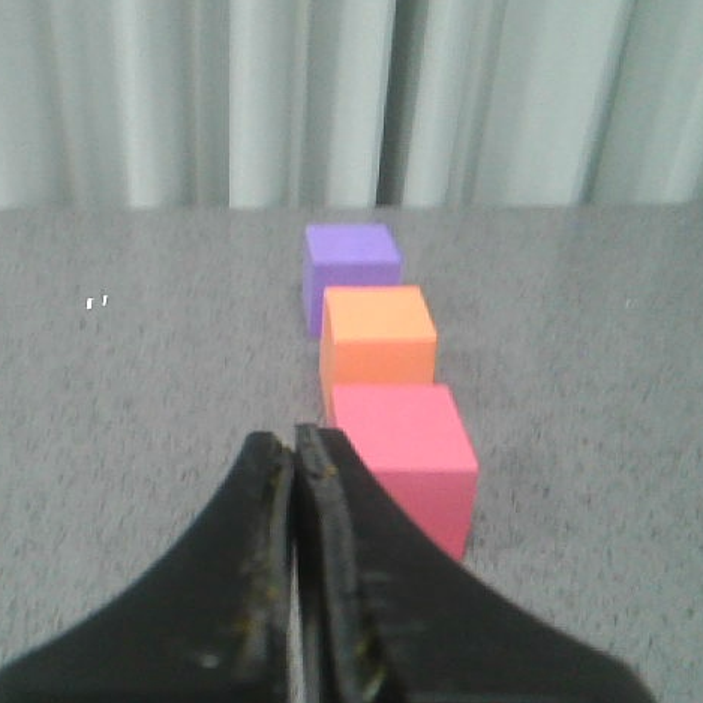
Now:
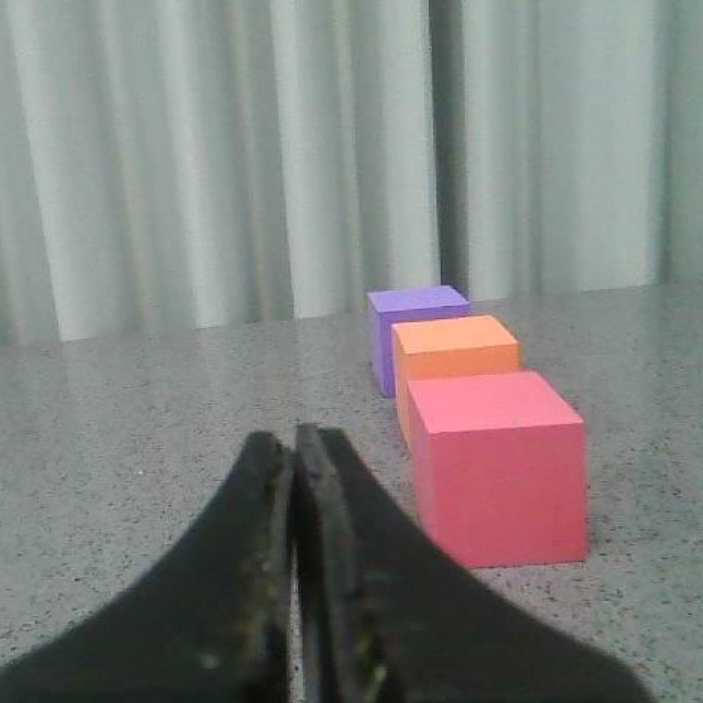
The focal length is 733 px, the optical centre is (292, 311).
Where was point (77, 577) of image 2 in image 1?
[17, 549]
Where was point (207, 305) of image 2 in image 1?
[140, 184]
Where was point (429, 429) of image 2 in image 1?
hidden
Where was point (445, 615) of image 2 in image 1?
on the gripper
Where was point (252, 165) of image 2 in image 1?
[196, 37]
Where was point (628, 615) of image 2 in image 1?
hidden
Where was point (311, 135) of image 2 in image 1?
[262, 15]
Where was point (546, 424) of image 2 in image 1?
[445, 473]
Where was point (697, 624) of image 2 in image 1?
hidden
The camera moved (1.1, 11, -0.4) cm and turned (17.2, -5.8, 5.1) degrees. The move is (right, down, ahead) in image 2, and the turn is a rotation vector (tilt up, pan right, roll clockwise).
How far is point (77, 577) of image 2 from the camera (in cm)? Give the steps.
In image 1: (17, 549)
Lens distortion: small
Corrected for the turn = (17, 549) rotated by (-17.2, 5.8, -5.1) degrees = (97, 839)
Parallax in y = 839 - 577 = 262 px
Pixels from centre = 839 - 311 = 528 px
Depth = (focal length * move down - pixels from centre * move ahead) / parallax = (733 * 11 - 528 * (-0.4)) / 262 = (8063 - (-211.2)) / 262 = 8274.2 / 262 = 31.6 cm
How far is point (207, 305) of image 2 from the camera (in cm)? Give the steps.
In image 1: (140, 184)
Lens distortion: small
Corrected for the turn = (140, 184) rotated by (-17.2, 5.8, -5.1) degrees = (216, 416)
Parallax in y = 416 - 305 = 111 px
Pixels from centre = 416 - 311 = 105 px
Depth = (focal length * move down - pixels from centre * move ahead) / parallax = (733 * 11 - 105 * (-0.4)) / 111 = (8063 - (-42)) / 111 = 8105 / 111 = 73.0 cm
